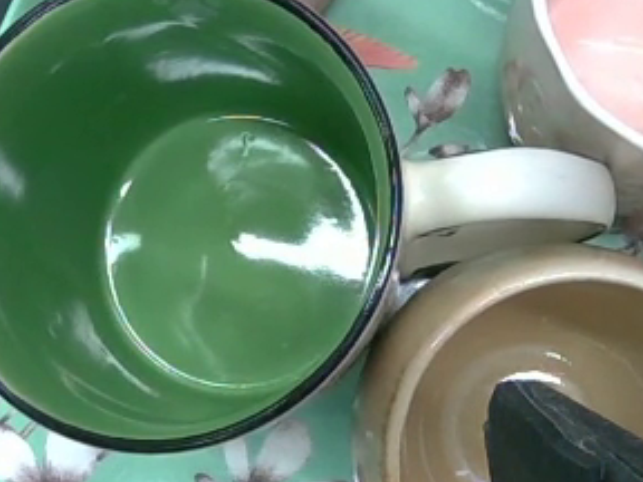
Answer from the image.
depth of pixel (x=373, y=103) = 17.7 cm
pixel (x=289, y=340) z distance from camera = 27.2 cm
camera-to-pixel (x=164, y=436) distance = 17.6 cm
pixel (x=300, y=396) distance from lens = 17.2 cm
